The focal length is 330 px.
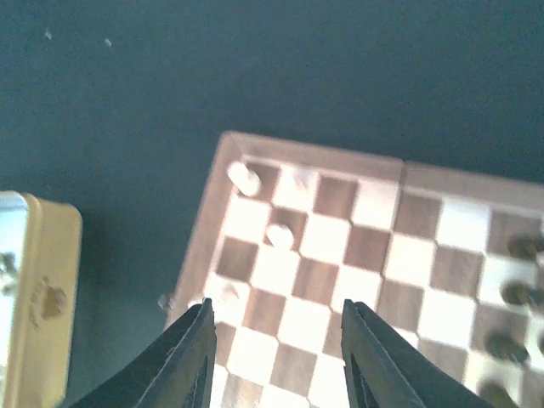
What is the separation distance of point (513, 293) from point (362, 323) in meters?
0.179

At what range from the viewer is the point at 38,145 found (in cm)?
34.7

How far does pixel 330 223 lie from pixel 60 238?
9.12 inches

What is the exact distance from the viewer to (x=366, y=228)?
23.1 centimetres

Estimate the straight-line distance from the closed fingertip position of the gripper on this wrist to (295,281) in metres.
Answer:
0.142

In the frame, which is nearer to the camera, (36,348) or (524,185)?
(524,185)

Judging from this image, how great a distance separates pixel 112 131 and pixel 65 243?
116 mm

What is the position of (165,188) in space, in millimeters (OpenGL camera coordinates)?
(-94, 15, -302)

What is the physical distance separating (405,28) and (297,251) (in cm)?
21.4

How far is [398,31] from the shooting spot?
28.4cm

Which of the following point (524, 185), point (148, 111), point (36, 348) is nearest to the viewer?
point (524, 185)

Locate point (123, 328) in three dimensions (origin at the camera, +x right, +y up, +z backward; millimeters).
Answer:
(-124, -106, -283)

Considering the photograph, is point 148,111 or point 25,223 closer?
point 25,223

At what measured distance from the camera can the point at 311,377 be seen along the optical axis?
0.719ft

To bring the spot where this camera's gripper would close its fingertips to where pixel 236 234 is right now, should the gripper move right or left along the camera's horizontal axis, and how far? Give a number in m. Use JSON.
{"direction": "left", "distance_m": 0.027}

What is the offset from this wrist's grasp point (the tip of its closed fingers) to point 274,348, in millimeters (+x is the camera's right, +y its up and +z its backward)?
(2, -66, -133)

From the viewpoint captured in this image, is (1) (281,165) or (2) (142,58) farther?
(2) (142,58)

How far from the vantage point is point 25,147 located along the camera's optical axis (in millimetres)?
351

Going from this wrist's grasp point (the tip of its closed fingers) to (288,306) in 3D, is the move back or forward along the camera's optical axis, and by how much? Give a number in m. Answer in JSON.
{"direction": "forward", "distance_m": 0.137}

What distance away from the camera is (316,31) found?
0.989 ft

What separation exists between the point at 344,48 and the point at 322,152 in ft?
0.362

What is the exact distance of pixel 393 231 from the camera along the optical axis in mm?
227

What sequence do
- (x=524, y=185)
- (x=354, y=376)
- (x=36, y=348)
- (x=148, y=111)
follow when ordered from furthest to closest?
(x=148, y=111) > (x=36, y=348) > (x=524, y=185) > (x=354, y=376)

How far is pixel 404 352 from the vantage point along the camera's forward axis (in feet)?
0.205

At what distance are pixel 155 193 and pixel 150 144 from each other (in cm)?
4.9

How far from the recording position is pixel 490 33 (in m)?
0.266

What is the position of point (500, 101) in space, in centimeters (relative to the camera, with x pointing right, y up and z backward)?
(17.8, 8.0, -25.3)
